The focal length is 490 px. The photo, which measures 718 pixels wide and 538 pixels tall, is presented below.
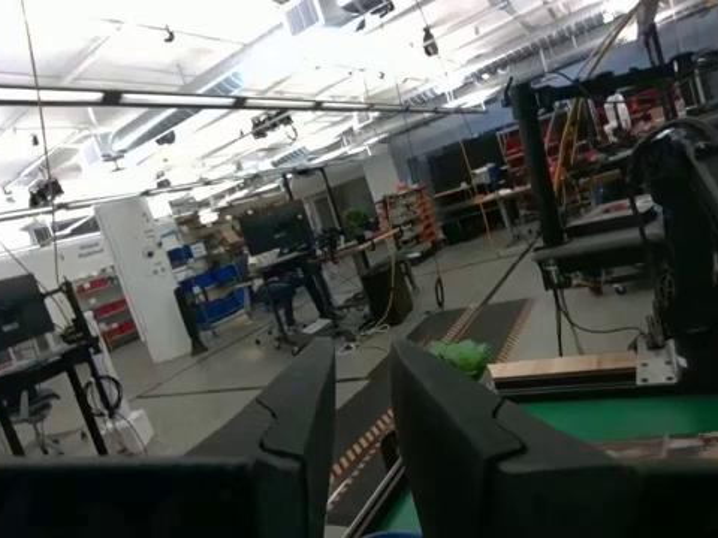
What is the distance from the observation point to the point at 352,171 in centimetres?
589.5

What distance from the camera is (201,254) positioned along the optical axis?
234.52 inches

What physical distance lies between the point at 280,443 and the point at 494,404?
34 millimetres

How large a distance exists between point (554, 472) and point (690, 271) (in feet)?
2.814

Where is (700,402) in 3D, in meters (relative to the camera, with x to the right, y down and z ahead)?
(0.518, 0.204, 0.772)

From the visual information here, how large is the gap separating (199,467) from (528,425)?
50 millimetres

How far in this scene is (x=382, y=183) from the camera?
5.932m

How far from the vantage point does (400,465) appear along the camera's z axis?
31.27 inches

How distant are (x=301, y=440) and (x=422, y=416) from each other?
0.026m

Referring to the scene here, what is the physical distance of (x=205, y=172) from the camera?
5.924m

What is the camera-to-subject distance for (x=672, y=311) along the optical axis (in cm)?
80.0

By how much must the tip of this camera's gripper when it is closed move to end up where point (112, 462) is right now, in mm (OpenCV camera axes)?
(-19, -6, -76)

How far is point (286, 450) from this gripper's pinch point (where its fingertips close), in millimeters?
53

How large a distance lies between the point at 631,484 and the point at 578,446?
0.029 meters

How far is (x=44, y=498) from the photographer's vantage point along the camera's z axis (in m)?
0.033

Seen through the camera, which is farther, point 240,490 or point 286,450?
point 286,450

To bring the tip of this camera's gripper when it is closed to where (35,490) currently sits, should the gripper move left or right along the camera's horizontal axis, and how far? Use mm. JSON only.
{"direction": "left", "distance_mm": 25}

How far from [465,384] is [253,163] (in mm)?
6210

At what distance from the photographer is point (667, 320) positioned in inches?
32.06

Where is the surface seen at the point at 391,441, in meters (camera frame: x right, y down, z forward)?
(0.056, 0.306, 0.861)

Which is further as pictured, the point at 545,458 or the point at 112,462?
the point at 545,458

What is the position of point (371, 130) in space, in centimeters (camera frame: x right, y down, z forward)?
(14.3, -167.7, 591.5)

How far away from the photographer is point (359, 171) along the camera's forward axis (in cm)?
590.5
